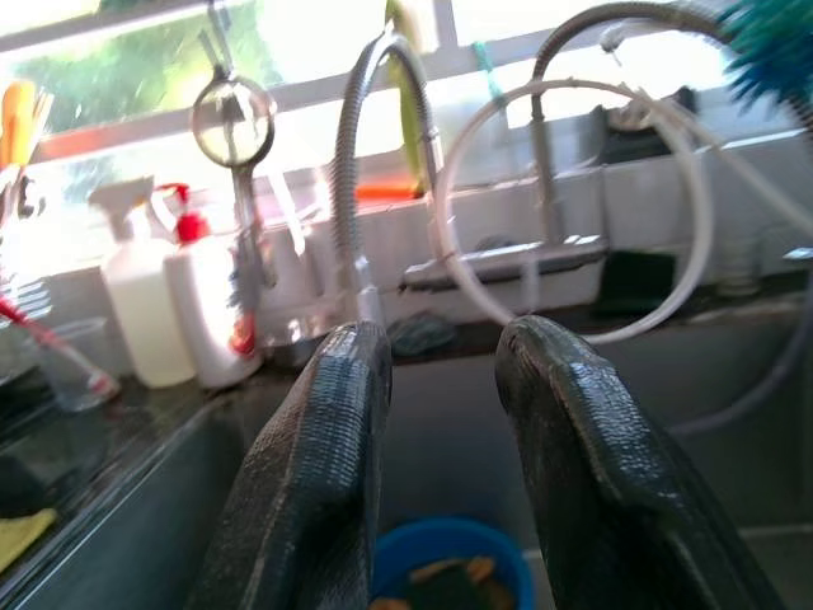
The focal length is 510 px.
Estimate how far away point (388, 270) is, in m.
0.49
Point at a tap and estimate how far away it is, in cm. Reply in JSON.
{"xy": [360, 304], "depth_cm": 28.6}
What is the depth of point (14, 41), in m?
0.51
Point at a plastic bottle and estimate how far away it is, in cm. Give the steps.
Location: (134, 270)
Edge pixels: (124, 184), (158, 387)
Size in pixels = sqrt((158 - 124)^2 + (387 - 184)^2) = 206 px
Physical size ≈ 20.1 cm
Distance from the camera = focal length * physical size / size in pixels = 510 * 20.1 / 206 = 49.8 cm
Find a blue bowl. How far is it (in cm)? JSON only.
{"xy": [416, 545], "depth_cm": 47.8}
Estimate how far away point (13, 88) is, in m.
0.46
